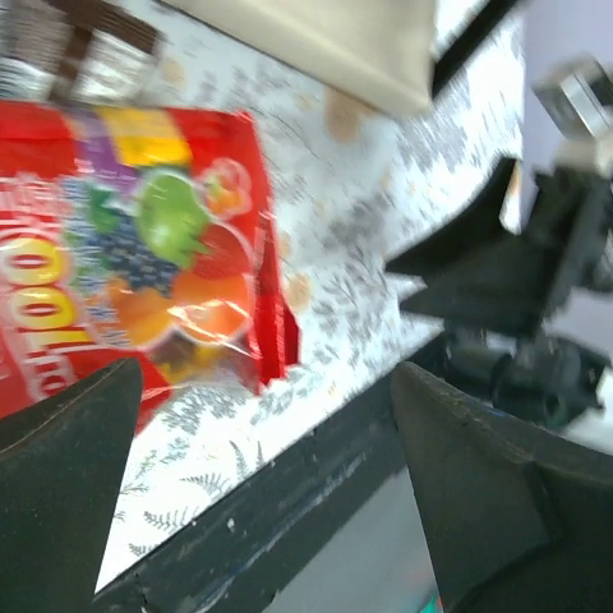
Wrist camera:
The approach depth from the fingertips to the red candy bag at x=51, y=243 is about 4.6 centimetres.
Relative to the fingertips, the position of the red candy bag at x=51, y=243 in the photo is higher.
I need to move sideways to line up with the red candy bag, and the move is 7.4 centimetres to the left.
